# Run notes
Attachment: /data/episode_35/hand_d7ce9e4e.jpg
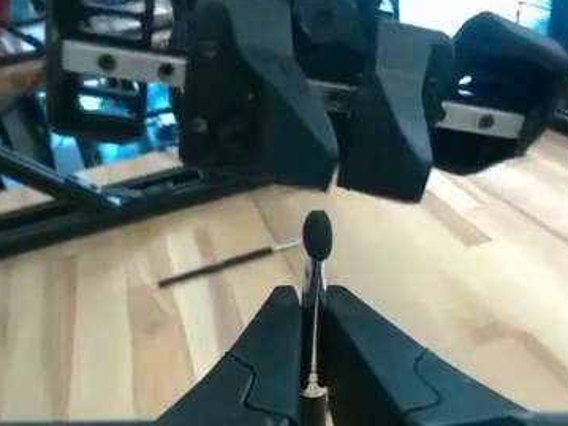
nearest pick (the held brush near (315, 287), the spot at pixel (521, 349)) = the held brush near (315, 287)
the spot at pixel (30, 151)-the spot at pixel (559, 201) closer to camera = the spot at pixel (559, 201)
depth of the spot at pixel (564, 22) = 3.202 m
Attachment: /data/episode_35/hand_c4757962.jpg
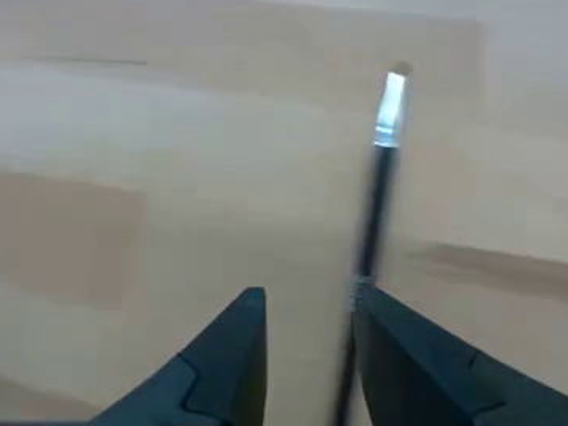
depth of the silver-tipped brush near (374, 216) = 0.183 m
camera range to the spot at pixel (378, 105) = 0.197 m
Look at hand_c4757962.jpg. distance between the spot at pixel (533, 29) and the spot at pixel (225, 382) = 0.195 m
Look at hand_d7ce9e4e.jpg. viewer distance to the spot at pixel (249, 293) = 0.419 m
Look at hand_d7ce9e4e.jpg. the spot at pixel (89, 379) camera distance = 0.361 m
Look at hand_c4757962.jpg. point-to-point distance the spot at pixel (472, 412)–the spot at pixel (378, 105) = 0.152 m
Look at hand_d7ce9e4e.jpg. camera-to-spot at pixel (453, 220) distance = 0.469 m
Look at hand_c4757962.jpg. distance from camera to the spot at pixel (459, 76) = 0.198 m
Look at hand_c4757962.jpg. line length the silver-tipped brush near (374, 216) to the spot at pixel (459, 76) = 0.065 m
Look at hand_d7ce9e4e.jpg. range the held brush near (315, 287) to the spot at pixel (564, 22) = 3.726 m
